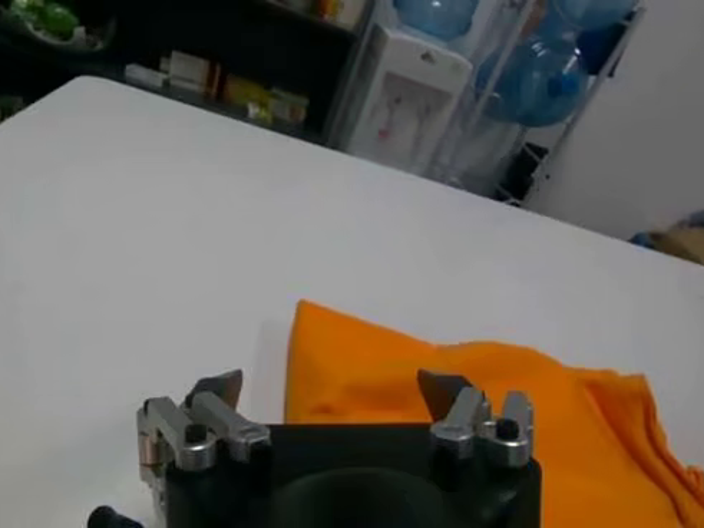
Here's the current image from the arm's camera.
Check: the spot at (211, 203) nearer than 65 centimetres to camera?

Yes

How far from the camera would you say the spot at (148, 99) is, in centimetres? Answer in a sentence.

The spot at (148, 99) is at a depth of 54.7 centimetres.

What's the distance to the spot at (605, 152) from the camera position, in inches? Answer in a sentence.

In this image, the depth of the spot at (605, 152) is roughly 84.0 inches.

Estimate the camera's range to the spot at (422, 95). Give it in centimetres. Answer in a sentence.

Relative to the camera, the spot at (422, 95) sits at a depth of 156.1 centimetres.

